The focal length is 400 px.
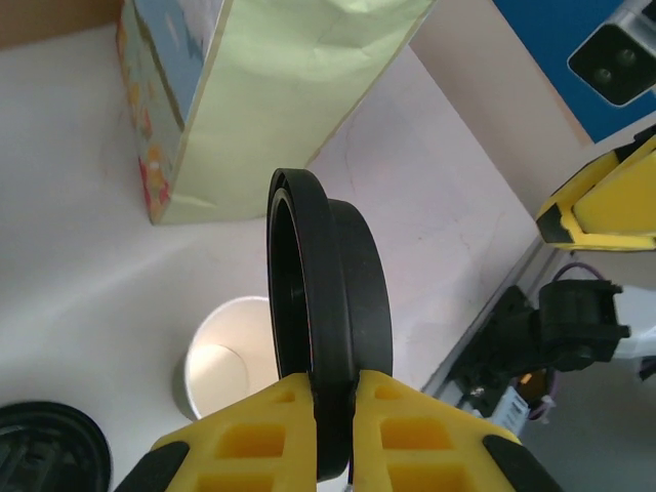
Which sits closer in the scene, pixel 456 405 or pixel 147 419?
pixel 147 419

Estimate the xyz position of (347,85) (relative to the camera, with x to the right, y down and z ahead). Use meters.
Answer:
(0.012, -0.097, 0.243)

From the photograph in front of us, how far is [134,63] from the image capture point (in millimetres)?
331

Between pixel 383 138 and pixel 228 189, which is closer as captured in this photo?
pixel 228 189

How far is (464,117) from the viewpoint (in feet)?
2.41

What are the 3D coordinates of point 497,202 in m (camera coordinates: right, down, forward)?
(0.274, -0.070, 0.651)

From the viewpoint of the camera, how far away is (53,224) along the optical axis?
31.2 cm

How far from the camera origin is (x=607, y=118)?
59.9 cm

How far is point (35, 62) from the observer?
351 millimetres

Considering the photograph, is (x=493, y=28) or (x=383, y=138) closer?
(x=383, y=138)

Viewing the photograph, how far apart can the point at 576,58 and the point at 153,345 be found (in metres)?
0.35

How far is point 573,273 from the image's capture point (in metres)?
0.69

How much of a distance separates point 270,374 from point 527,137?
59.0 centimetres

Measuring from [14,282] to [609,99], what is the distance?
0.41m

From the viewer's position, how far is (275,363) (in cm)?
36.0

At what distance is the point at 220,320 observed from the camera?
0.858ft

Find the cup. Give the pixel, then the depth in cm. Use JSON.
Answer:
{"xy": [234, 351], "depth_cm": 34.6}

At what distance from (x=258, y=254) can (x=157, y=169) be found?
0.405 feet
